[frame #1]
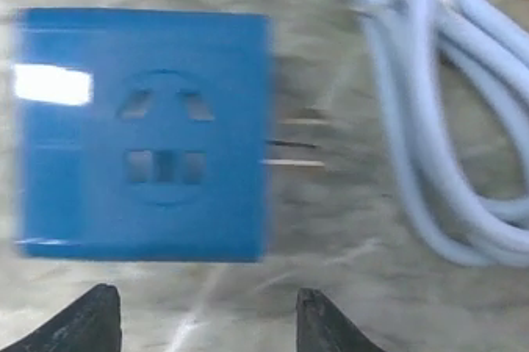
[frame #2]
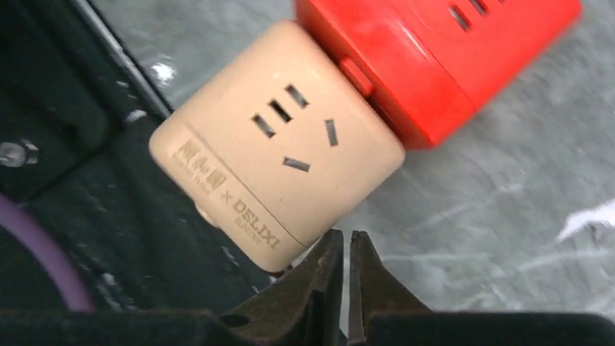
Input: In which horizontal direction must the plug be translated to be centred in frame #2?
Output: Left
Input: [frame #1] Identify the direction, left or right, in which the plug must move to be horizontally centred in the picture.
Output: Right
